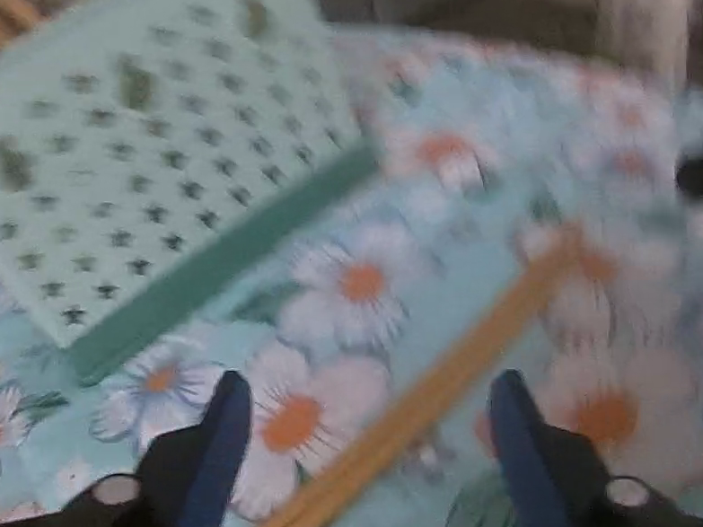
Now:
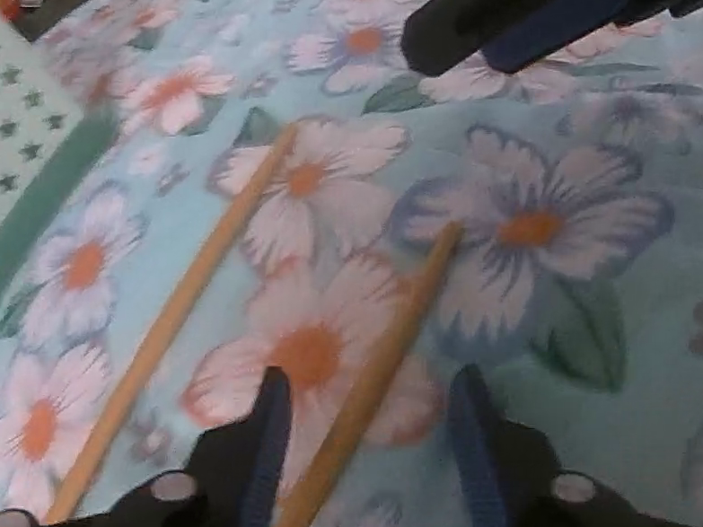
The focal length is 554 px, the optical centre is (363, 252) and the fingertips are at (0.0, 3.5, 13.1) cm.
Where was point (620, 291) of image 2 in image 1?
out of view
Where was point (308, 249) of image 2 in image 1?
[607, 330]
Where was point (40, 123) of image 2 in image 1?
[321, 131]
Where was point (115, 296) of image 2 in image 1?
[403, 321]
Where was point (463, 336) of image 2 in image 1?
out of view
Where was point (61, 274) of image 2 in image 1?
[337, 283]
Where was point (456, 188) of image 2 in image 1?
out of view
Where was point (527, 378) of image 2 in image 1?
out of view
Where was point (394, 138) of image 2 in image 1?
[671, 257]
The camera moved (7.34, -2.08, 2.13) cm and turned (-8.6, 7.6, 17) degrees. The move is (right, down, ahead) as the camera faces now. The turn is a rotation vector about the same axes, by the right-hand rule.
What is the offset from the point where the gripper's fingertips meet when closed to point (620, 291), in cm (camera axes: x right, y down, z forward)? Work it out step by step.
Same point in image 1: out of view, so can't triangulate
Depth ≈ 11.7 cm
Right of the camera ≈ 5.9 cm
Down from the camera ≈ 0.9 cm
From the fingertips = (right, down, depth) − fingertips = (5.9, 0.9, 11.7) − (0.0, 3.5, 13.1) = (5.9, -2.6, -1.4) cm
Between the fingers? no
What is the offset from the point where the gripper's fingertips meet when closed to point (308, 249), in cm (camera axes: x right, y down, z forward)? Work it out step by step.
Same point in image 1: (607, 330)
Lens distortion: too large to triangulate
Depth ≈ 15.7 cm
Right of the camera = (x − centre x) × depth ÷ focal length = (308 − 363) × 15.7 ÷ 554 = -1.6 cm
Down from the camera = (y − centre y) × depth ÷ focal length = (249 − 252) × 15.7 ÷ 554 = -0.1 cm
From the fingertips = (right, down, depth) − fingertips = (-1.6, -0.1, 15.7) − (0.0, 3.5, 13.1) = (-1.6, -3.6, 2.6) cm
Between the fingers? no
